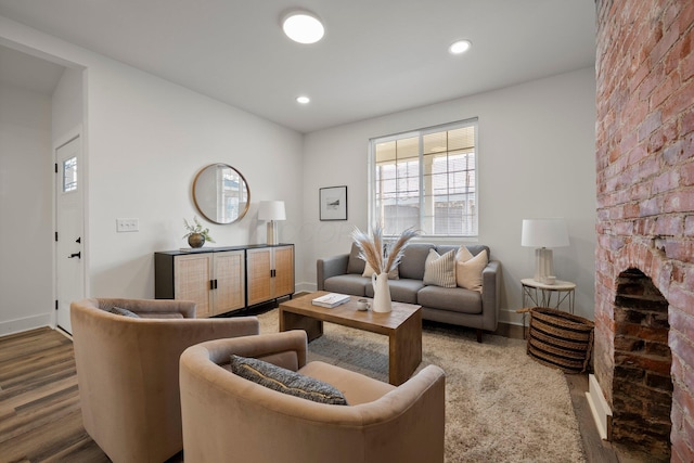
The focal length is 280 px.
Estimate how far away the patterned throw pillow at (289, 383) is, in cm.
81.0
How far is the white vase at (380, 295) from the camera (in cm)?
219.6
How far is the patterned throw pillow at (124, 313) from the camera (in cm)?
142.4
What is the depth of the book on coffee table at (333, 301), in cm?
243.0
